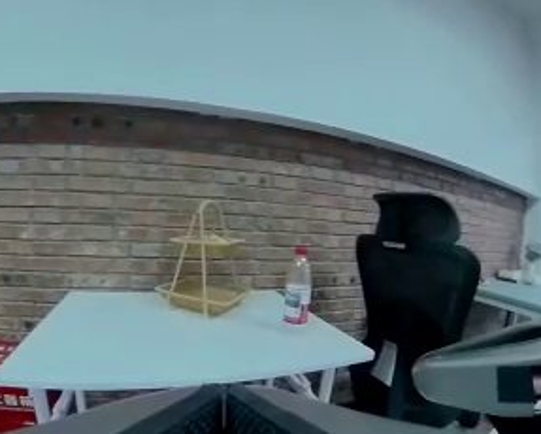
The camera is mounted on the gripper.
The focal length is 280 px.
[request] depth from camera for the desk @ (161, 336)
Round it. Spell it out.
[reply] Two feet
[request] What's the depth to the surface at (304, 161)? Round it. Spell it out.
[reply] Four feet
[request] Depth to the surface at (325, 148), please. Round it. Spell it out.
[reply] Four feet
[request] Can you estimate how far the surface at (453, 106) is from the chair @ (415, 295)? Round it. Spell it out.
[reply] Four feet
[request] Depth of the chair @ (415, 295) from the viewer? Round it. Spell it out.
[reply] Three feet
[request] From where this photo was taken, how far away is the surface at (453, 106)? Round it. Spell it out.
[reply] Five feet
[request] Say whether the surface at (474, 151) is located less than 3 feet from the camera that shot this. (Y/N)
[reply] N
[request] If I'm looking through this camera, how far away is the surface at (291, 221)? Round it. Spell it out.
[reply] Four feet
